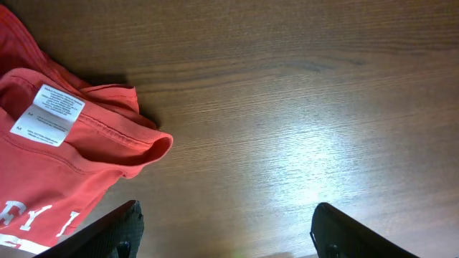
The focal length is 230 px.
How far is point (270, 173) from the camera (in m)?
0.310
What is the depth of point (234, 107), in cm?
27.1
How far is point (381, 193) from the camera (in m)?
0.345
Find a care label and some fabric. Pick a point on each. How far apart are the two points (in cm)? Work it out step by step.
Care label: at (44, 125), depth ≈ 22.5 cm
Fabric: at (58, 178), depth ≈ 23.9 cm
Gap across the image ≈ 5.6 cm
Depth gap = 23.9 - 22.5 = 1.4 cm
Distance = sqrt(gap across the image^2 + depth gap^2) = sqrt(5.6^2 + 1.4^2) = 5.8 cm
